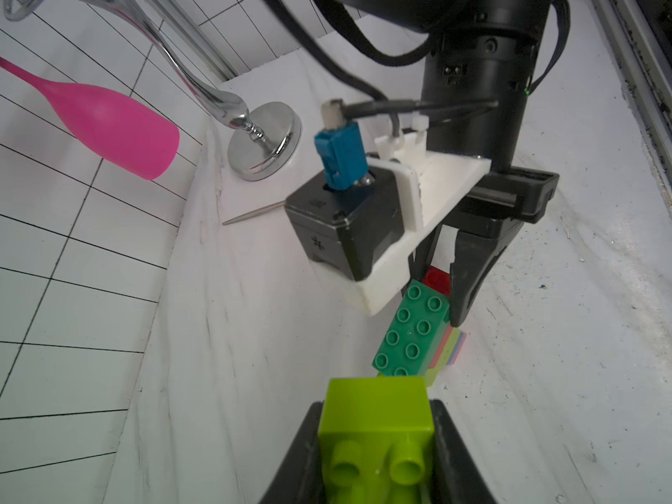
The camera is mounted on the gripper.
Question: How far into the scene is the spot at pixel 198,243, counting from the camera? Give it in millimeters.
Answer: 515 mm

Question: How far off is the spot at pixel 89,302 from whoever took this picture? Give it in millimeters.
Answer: 453 mm

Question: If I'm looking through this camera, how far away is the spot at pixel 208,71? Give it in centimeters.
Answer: 69.0 cm

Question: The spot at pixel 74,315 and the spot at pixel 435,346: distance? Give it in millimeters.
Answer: 483 mm

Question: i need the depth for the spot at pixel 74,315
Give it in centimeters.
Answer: 43.7 cm

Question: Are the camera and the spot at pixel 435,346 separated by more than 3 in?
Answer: yes

